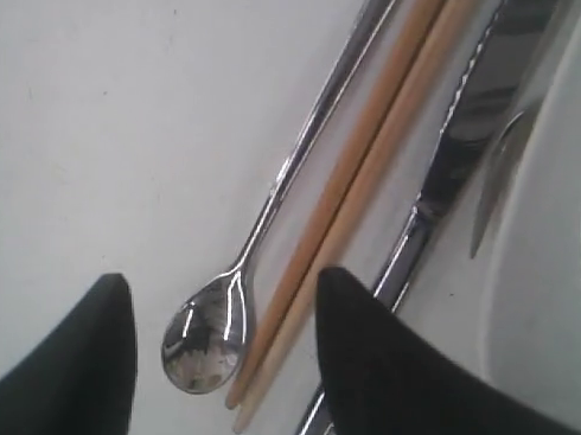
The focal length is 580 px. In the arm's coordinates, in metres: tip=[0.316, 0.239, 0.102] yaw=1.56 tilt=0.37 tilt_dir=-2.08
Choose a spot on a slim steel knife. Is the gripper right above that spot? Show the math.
Slim steel knife: pixel (492, 78)
Spot straight below the gripper: (296, 245)
Gap right in the image ≈ 0.057 m
Gap up in the image ≈ 0.059 m
Image right, in the arm's axes = (cos(yaw), sin(yaw)) = (cos(1.56), sin(1.56)) = (0.011, 1.000)
Image up, in the arm's axes = (-sin(yaw), cos(yaw)) = (-1.000, 0.011)
Move = gap right × image right + gap up × image up = 0.057 × (0.011, 1.000) + 0.059 × (-1.000, 0.011) = (-0.058, 0.058) m
Goal = tip + move = (0.316, 0.239) + (-0.058, 0.058) = (0.258, 0.297) m
Distance to move = √((-0.058)² + 0.058²) = 0.082 m
Lined up (within 0.02 m)? 0.082 ≥ 0.02, so no
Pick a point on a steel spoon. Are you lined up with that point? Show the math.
Steel spoon: pixel (208, 331)
Spot straight below the gripper: (296, 245)
Gap right in the image ≈ -0.032 m
Gap up in the image ≈ -0.036 m
Image right, in the arm's axes = (cos(yaw), sin(yaw)) = (cos(1.56), sin(1.56)) = (0.011, 1.000)
Image up, in the arm's axes = (-sin(yaw), cos(yaw)) = (-1.000, 0.011)
Move = gap right × image right + gap up × image up = -0.032 × (0.011, 1.000) + (-0.036) × (-1.000, 0.011) = (0.036, -0.032) m
Goal = tip + move = (0.316, 0.239) + (0.036, -0.032) = (0.352, 0.207) m
Distance to move = √(0.036² + (-0.032)²) = 0.048 m
Lined up (within 0.02 m)? 0.048 ≥ 0.02, so no
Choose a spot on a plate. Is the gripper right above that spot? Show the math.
Plate: pixel (537, 327)
Spot straight below the gripper: (296, 245)
Gap right in the image ≈ 0.079 m
Gap up in the image ≈ -0.019 m
Image right, in the arm's axes = (cos(yaw), sin(yaw)) = (cos(1.56), sin(1.56)) = (0.011, 1.000)
Image up, in the arm's axes = (-sin(yaw), cos(yaw)) = (-1.000, 0.011)
Move = gap right × image right + gap up × image up = 0.079 × (0.011, 1.000) + (-0.019) × (-1.000, 0.011) = (0.020, 0.079) m
Goal = tip + move = (0.316, 0.239) + (0.020, 0.079) = (0.336, 0.318) m
Distance to move = √(0.020² + 0.079²) = 0.081 m
Lined up (within 0.02 m)? 0.081 ≥ 0.02, so no
